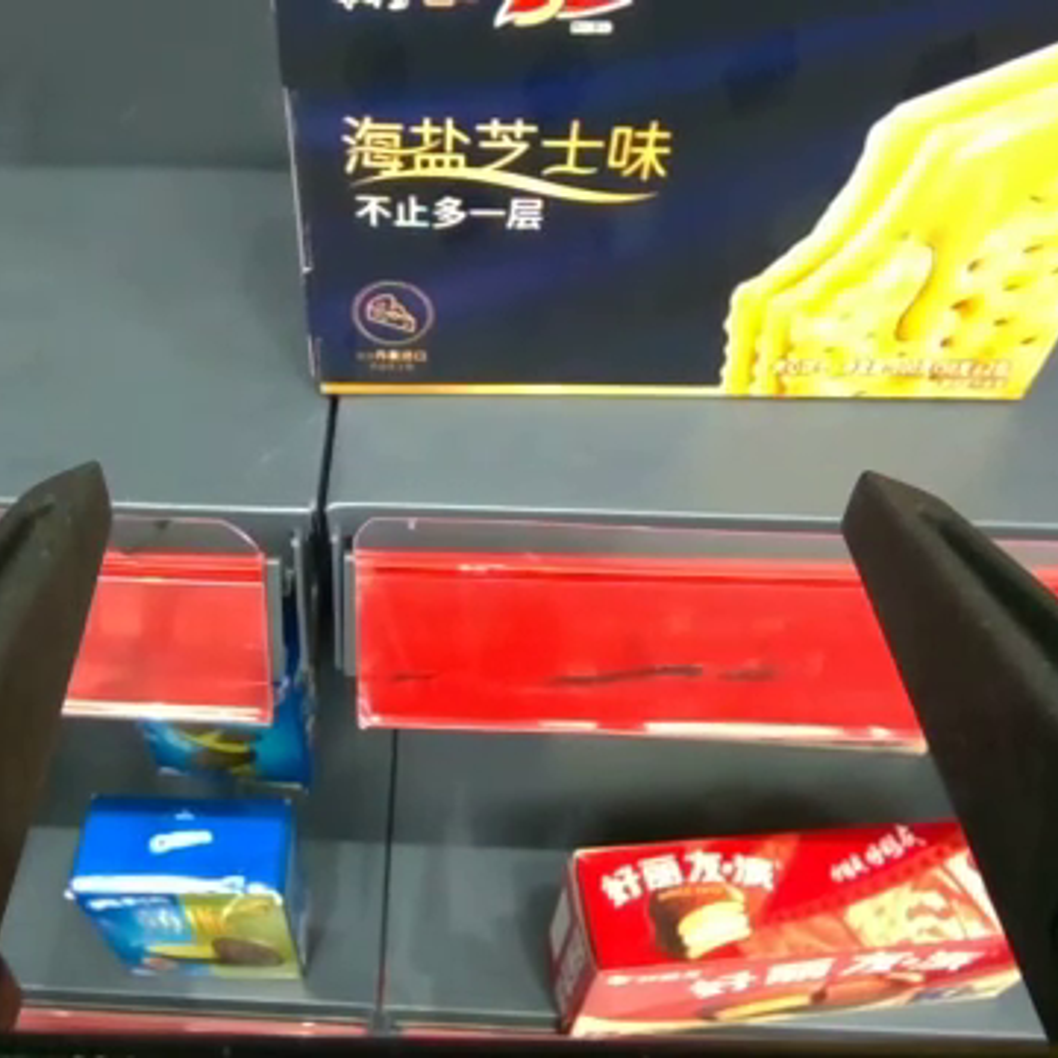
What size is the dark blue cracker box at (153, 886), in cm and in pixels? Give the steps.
True size ≈ 10.7 cm
Endpoints: (69, 885), (301, 889)
Size in pixels = √((301 − 69)² + (889 − 885)²) = 232 px
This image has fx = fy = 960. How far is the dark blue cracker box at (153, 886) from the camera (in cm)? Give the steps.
Depth = focal length × true size / size in pixels = 960 × 10.7 / 232 = 44.3 cm
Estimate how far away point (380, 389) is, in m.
0.23
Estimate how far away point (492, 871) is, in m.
0.56
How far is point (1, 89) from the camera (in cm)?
32.0
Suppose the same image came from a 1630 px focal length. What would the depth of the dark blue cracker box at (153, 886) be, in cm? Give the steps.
Depth = focal length × true size / size in pixels = 1630 × 10.7 / 232 = 75.2 cm
